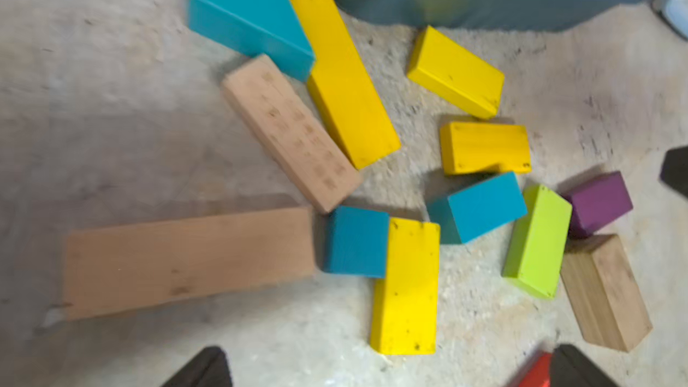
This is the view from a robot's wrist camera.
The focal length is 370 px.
Q1. Trimming the picture strip by strip from its top, does the blue cube @ (357, 245) survive longer than the small yellow block @ (452, 72)?
A1. yes

Q2. Turning the picture 90 degrees clockwise into portrait, which half would hold the small yellow block @ (452, 72), the bottom or top?
A2. bottom

Q3. Imagine wiping the image blank with a sideways stroke beginning at the left border. Does the small yellow block @ (452, 72) vanish ahead of the centre point?
A3. no

